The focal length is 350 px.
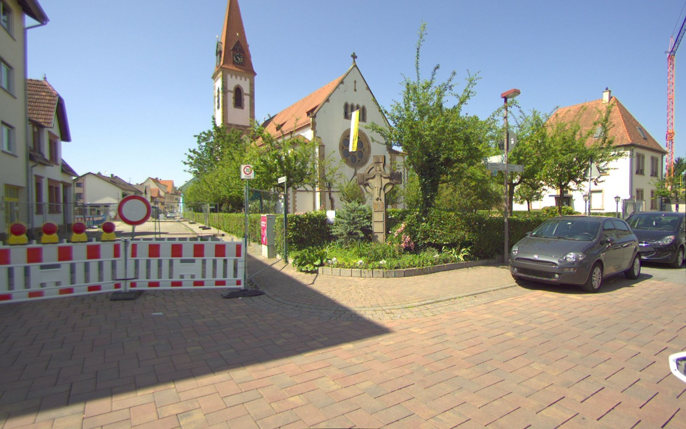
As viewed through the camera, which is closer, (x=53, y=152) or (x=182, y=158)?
(x=53, y=152)

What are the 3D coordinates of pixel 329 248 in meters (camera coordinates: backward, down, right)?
(-10.87, 0.92, -0.48)

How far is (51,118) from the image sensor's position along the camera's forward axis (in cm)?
2385

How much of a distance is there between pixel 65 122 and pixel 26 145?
620cm

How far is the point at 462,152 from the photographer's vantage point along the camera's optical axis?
31.1 feet

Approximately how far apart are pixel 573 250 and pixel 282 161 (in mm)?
10812

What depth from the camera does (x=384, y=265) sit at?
836cm

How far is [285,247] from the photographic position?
10.8m

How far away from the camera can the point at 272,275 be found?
845cm

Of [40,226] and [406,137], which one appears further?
[40,226]

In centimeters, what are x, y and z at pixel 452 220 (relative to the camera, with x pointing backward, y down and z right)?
(-983, 10, 297)

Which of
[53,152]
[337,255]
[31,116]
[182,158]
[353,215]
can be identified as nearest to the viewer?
[337,255]

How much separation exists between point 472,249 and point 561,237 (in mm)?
2920

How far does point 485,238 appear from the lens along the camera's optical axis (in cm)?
994

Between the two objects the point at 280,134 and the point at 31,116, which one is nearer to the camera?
the point at 280,134

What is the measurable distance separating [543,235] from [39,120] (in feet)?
90.3

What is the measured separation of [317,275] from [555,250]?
5122 mm

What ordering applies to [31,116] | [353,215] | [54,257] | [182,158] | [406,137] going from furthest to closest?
1. [182,158]
2. [31,116]
3. [353,215]
4. [406,137]
5. [54,257]

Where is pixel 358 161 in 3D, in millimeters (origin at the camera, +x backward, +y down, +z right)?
(-45303, -6889, 1641)

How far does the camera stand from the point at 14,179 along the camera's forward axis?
58.4 feet

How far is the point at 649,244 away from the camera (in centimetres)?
1017

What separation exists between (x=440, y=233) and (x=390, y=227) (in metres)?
1.44

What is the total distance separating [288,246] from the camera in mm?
10792
